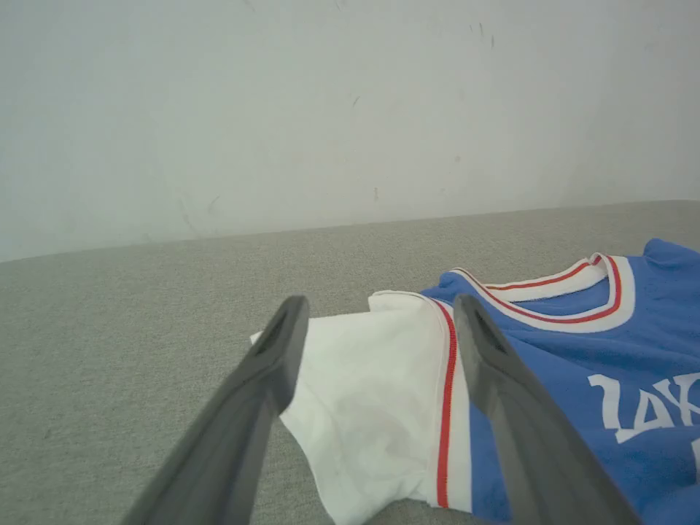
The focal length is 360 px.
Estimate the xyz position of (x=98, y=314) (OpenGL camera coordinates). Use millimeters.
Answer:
(-195, -41, -301)

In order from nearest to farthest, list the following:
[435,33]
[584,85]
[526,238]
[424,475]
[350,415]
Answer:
[424,475]
[350,415]
[526,238]
[435,33]
[584,85]

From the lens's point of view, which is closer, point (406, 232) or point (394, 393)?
point (394, 393)

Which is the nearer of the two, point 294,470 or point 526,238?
point 294,470

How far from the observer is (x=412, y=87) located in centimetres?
46.5

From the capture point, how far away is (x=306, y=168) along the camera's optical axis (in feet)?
1.669

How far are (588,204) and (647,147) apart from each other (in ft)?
0.451

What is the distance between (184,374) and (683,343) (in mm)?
337

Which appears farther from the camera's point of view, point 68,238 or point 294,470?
point 68,238

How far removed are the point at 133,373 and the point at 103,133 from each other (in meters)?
0.344

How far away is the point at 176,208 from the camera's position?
1.693 feet

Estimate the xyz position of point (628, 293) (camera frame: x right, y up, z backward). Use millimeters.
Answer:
(229, -26, -269)

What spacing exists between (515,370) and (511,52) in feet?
1.720

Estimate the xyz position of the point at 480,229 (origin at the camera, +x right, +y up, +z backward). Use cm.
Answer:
(15.1, 3.8, -40.7)

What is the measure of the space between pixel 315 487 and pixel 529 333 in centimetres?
16.0

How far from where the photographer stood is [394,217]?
0.571m

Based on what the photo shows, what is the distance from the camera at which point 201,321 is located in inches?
11.06

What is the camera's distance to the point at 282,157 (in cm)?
49.6

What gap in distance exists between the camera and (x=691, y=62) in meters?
0.486

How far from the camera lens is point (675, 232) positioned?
0.389 m

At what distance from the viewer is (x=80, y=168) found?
0.470m

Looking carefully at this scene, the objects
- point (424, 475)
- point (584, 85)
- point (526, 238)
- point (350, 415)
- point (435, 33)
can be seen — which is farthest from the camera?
point (584, 85)

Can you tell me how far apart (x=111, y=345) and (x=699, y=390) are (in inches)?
15.37
